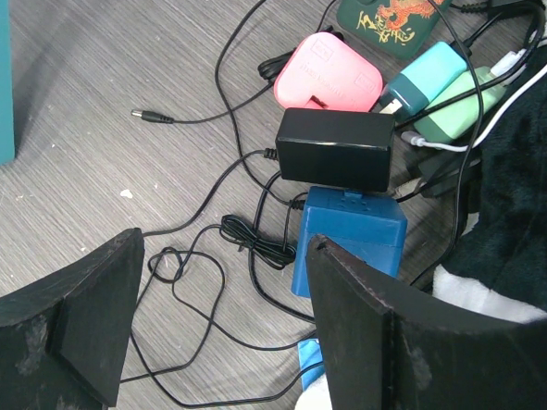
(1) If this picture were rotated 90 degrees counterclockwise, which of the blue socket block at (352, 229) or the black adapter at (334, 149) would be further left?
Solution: the black adapter
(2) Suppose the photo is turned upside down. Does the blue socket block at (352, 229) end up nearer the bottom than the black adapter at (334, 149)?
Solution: no
